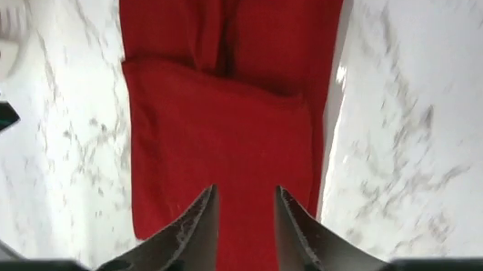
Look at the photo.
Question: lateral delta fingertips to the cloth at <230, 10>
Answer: Left: 0.5 in

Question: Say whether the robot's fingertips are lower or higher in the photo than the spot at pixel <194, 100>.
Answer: Lower

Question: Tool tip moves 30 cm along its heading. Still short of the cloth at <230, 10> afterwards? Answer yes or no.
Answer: No

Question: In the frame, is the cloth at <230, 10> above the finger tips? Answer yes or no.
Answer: Yes

